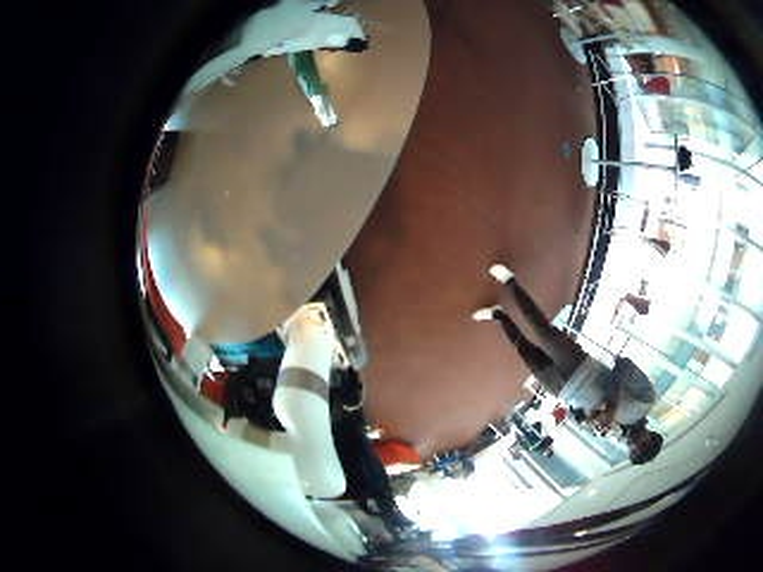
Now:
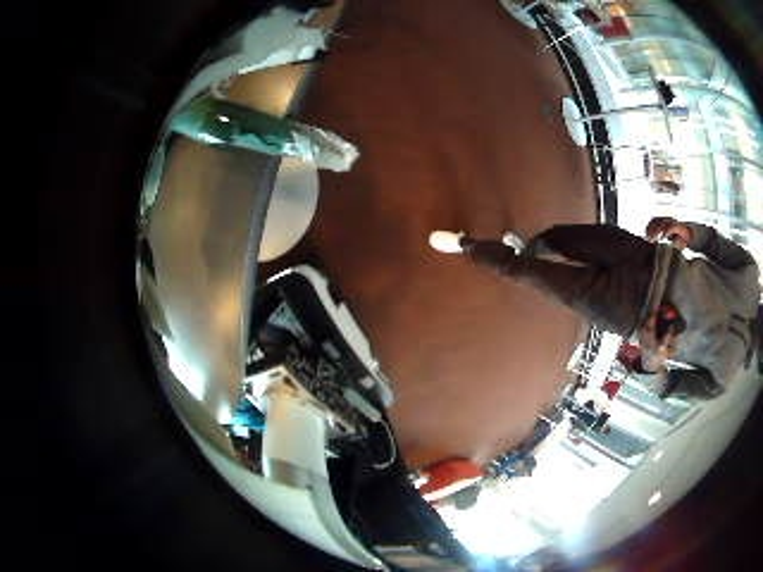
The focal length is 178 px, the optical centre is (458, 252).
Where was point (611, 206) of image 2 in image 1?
[602, 247]
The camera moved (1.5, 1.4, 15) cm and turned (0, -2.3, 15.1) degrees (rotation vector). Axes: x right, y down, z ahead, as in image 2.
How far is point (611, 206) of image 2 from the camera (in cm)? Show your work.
In image 1: (602, 247)
Lens distortion: too large to triangulate
Depth ≈ 187.2 cm
